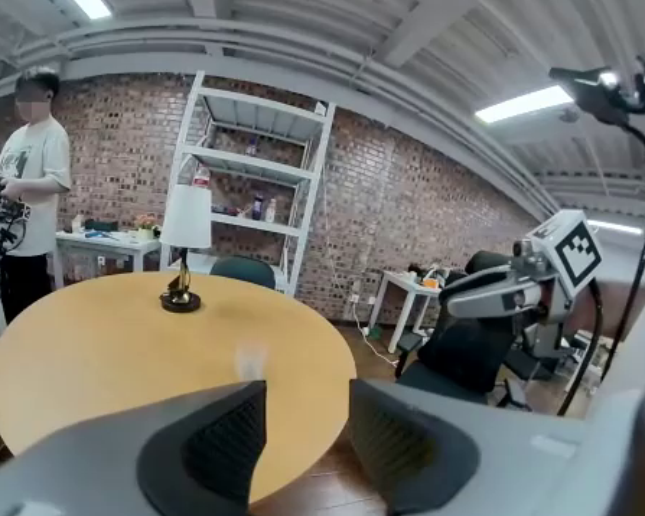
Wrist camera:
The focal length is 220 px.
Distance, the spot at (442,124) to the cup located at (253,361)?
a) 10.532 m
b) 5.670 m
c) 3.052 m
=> c
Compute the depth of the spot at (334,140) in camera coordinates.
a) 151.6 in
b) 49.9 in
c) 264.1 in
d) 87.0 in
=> d
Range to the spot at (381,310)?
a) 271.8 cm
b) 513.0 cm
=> a
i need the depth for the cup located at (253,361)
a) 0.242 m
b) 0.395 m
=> b
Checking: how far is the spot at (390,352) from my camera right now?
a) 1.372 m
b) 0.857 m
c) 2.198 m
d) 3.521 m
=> c
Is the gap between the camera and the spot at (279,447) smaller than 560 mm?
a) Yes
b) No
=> a
